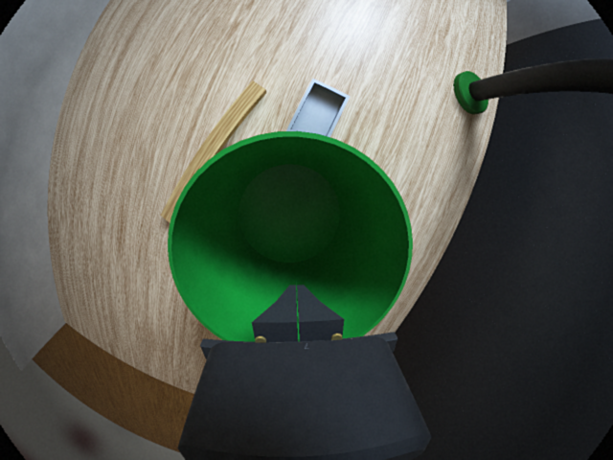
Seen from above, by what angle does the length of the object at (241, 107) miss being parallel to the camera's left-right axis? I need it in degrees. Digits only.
51
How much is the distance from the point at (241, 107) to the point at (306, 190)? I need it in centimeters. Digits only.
16.0
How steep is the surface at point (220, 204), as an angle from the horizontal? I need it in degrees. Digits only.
82
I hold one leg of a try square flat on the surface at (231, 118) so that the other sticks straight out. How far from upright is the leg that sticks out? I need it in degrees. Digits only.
0
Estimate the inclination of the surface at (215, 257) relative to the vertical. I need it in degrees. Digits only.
6
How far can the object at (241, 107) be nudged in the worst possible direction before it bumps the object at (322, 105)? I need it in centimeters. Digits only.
5.5
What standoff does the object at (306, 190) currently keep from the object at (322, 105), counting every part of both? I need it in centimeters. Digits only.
2.6
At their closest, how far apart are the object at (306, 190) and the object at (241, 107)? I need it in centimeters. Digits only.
6.1
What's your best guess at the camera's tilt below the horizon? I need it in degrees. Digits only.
72
